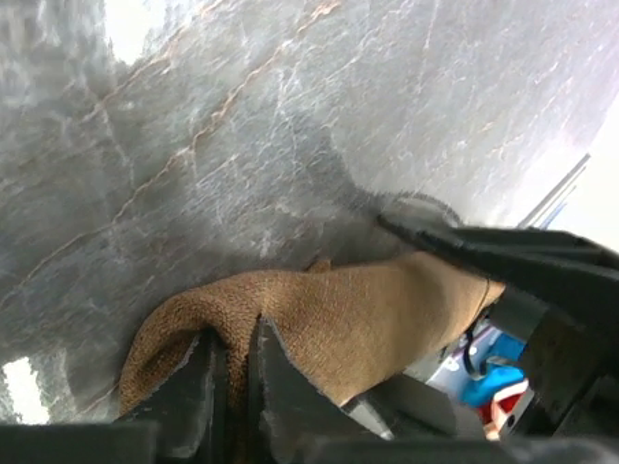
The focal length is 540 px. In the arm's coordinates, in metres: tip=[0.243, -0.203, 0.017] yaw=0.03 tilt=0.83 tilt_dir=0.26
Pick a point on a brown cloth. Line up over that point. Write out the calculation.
Brown cloth: pixel (362, 322)
Going straight down, the gripper lands at: (205, 305)
Error right in the image ≈ 0.043 m
Error up in the image ≈ -0.020 m
Image right, in the arm's axes = (cos(yaw), sin(yaw)) = (cos(0.03), sin(0.03)) = (1.000, 0.030)
Image up, in the arm's axes = (-sin(yaw), cos(yaw)) = (-0.030, 1.000)
Move = error right × image right + error up × image up = 0.043 × (1.000, 0.030) + (-0.020) × (-0.030, 1.000) = (0.044, -0.019) m
Goal = tip + move = (0.243, -0.203) + (0.044, -0.019) = (0.287, -0.222) m
Distance to move = √(0.044² + (-0.019)²) = 0.048 m
Already lined up (within 0.02 m)? 0.048 ≥ 0.02, so no
